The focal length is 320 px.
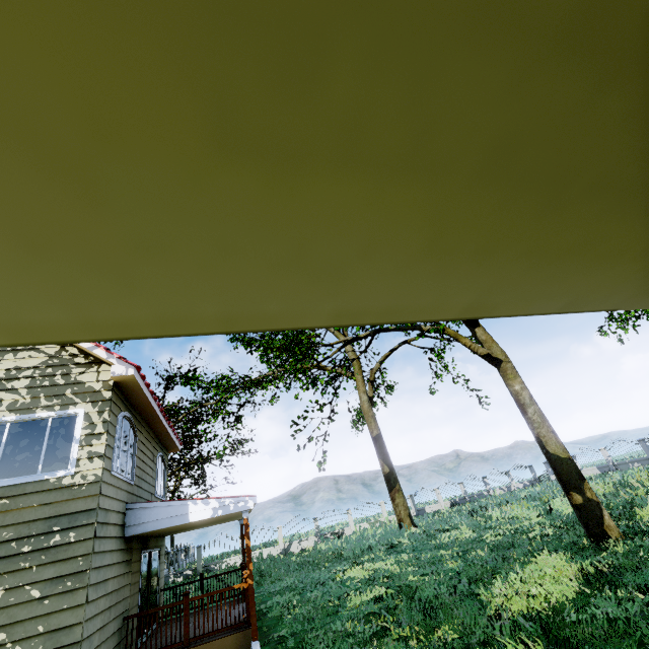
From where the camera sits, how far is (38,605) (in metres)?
5.59

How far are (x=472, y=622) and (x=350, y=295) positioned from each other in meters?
7.72

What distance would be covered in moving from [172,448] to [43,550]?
8.33m

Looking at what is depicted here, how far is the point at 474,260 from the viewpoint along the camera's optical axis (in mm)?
926

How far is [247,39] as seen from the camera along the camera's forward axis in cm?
41

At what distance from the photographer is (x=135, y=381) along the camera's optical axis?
8.07 m

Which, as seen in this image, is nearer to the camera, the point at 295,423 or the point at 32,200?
the point at 32,200

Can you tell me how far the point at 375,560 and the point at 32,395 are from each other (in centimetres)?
1511

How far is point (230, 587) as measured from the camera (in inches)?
325

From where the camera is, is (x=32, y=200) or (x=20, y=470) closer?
(x=32, y=200)

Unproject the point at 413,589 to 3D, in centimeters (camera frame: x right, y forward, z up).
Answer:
(238, 872, -712)

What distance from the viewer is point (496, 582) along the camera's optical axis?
759 cm

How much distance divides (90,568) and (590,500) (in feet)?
41.5

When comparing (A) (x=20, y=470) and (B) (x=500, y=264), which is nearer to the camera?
(B) (x=500, y=264)

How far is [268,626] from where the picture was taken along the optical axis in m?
9.17

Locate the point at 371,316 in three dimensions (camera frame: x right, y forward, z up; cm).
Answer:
(16, 109, 3)

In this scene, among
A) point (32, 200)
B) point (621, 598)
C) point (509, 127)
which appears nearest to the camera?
point (32, 200)

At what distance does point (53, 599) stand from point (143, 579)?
504 cm

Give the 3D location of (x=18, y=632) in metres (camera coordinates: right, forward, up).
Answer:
(-5.08, 5.39, -5.11)

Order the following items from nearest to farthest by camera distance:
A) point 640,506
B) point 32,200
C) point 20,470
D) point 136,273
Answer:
1. point 32,200
2. point 136,273
3. point 20,470
4. point 640,506

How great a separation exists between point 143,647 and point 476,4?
12.8 meters

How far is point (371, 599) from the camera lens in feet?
28.7

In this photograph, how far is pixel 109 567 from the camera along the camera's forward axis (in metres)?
6.87
